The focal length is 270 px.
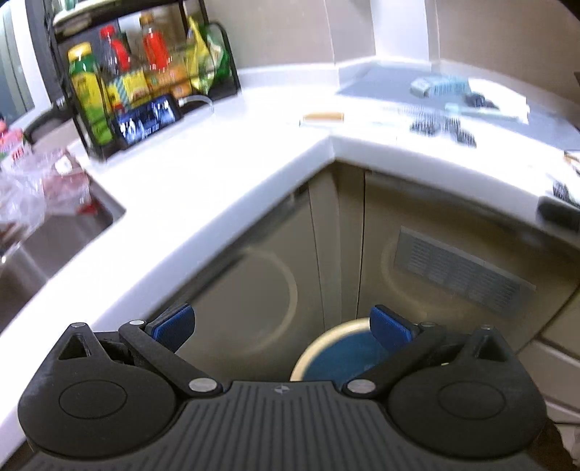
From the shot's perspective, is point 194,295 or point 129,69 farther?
point 129,69

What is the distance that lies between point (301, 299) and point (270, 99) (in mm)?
412

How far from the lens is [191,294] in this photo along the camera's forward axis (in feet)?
0.825

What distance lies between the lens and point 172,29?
21.07 inches

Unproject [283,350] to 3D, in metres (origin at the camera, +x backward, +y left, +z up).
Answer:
(-0.461, 0.007, -0.189)

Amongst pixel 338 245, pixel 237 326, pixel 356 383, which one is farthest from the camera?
pixel 338 245

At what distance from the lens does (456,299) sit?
14.25 inches

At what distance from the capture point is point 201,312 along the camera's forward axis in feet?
0.902

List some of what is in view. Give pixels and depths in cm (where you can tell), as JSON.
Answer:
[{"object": "tan wrapper", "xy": [323, 117], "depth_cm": 32.9}, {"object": "vent", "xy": [460, 272], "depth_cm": 32.4}, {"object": "phone", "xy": [147, 121], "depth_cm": 47.4}, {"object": "steel sink", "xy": [51, 232]}, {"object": "white L-shaped counter", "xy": [225, 174], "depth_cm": 28.7}, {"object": "crumpled clear plastic bag", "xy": [33, 188]}]

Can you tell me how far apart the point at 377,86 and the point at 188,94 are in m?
0.425

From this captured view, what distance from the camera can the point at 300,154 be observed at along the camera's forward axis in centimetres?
29.3

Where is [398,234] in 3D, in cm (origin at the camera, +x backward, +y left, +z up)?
(-36.6, -16.0, 1.4)

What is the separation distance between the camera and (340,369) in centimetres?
59.2

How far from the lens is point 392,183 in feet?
1.043

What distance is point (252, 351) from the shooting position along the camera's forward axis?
1.279 feet

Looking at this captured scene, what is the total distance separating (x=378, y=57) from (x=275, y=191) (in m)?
0.588

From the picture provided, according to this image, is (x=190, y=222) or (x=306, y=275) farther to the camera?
(x=306, y=275)

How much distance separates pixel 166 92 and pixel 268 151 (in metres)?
0.380
